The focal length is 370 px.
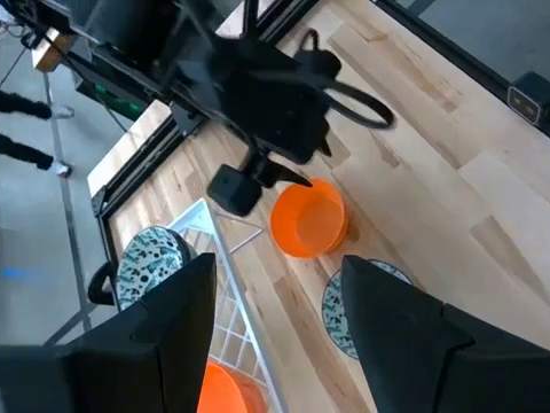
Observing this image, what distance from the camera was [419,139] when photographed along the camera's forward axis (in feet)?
1.758

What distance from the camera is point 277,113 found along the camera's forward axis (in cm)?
28.4

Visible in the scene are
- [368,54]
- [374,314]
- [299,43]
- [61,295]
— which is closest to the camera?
[374,314]

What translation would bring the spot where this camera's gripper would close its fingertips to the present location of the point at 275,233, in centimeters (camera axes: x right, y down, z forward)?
(-0.3, 2.1, 46.1)

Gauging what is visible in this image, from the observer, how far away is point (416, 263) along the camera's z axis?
49.2 centimetres

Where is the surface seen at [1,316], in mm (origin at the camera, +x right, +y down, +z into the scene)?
(-2005, 804, 2565)

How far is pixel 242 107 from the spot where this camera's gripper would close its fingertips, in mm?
181

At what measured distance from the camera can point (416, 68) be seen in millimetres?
568

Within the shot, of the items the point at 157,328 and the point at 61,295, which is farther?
the point at 61,295

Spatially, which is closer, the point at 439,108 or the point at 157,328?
the point at 157,328

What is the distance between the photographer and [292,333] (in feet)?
1.820

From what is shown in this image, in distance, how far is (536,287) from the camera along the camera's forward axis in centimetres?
42.1

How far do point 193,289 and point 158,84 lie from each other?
0.247 meters

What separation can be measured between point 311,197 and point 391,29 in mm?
302

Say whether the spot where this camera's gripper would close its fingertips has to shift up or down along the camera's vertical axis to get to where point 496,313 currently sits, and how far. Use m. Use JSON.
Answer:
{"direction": "down", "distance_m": 0.102}

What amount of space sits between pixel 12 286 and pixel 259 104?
3107 millimetres

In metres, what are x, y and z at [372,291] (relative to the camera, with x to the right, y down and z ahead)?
(0.022, 0.019, 0.086)

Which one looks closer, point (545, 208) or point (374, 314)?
point (374, 314)

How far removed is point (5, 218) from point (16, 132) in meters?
0.896

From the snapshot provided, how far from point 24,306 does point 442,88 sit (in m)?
2.879

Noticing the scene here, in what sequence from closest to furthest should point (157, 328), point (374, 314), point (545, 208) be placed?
1. point (157, 328)
2. point (374, 314)
3. point (545, 208)

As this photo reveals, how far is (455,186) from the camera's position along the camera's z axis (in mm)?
494

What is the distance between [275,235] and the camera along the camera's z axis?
1.861ft

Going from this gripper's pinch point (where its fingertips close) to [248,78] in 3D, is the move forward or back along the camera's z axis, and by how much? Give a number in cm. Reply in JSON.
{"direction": "forward", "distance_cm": 14.9}

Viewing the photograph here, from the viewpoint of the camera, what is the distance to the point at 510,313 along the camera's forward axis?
0.426 metres

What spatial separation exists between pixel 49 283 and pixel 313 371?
7.920ft

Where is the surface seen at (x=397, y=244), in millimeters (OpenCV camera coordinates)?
(164, 52, 511)
